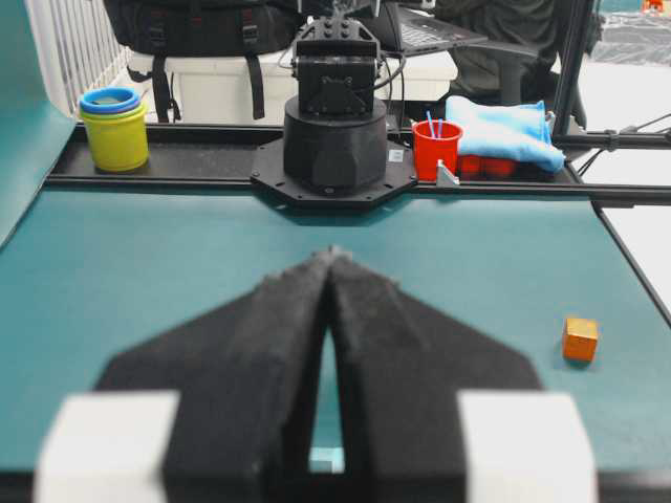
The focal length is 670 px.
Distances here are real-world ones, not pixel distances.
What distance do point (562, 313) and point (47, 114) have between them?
64.7 cm

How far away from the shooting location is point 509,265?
68.6cm

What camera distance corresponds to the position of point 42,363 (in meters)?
0.55

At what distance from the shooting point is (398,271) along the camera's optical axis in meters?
0.67

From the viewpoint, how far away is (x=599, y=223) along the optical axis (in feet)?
2.50

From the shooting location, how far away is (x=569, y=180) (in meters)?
0.86

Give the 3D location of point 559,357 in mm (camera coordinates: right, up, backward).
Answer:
(199, -93, -561)

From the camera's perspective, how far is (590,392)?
0.53 meters

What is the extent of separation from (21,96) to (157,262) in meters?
0.28

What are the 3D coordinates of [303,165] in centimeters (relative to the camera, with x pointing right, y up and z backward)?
(-2.2, 9.2, -75.0)

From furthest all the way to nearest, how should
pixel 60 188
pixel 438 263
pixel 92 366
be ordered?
pixel 60 188
pixel 438 263
pixel 92 366

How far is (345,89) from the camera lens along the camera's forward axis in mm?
680

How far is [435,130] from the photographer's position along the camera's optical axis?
0.87m

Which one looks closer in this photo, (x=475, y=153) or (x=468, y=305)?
(x=468, y=305)

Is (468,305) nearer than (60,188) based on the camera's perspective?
Yes

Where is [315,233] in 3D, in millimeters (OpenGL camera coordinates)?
(-9, 16, -739)

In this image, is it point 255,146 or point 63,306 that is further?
point 255,146

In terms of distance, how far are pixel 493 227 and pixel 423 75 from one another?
2.284 ft

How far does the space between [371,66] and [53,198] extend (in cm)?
41.7

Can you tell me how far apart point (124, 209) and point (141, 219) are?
0.115ft

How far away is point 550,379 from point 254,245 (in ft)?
1.09

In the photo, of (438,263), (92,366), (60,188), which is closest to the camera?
(92,366)

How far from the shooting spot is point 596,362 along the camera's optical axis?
0.56m
